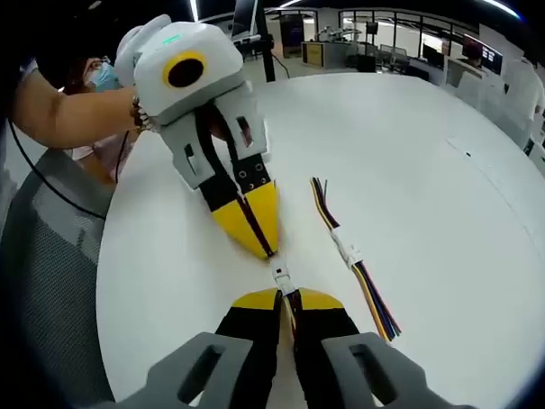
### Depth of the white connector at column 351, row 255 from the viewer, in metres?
0.127m

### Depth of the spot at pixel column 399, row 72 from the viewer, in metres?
2.964m

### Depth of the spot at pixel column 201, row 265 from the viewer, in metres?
0.150m

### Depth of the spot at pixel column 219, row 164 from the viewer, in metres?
0.142m

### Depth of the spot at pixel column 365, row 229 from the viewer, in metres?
0.148m

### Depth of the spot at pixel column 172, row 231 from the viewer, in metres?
0.178m

